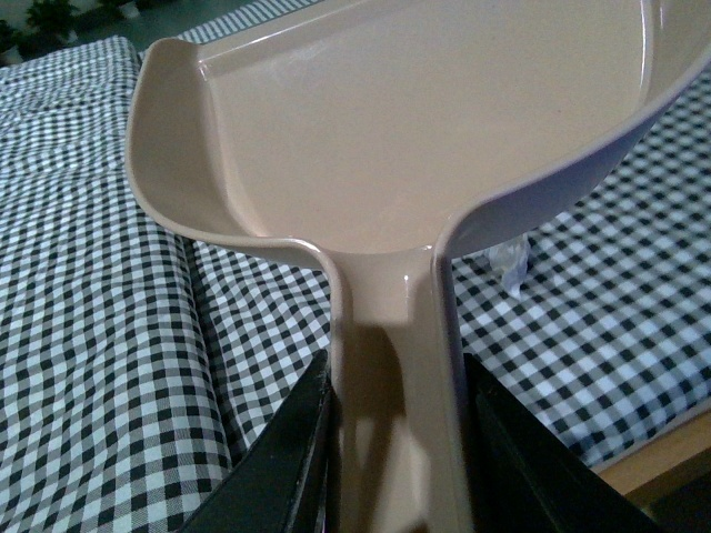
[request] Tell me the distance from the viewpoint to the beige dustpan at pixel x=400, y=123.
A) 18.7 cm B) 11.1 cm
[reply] A
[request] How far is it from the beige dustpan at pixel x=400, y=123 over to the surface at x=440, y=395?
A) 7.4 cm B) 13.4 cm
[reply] B
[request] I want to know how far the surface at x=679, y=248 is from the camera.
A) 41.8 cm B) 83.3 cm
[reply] A
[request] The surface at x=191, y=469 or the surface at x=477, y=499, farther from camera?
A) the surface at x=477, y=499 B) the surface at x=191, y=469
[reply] B
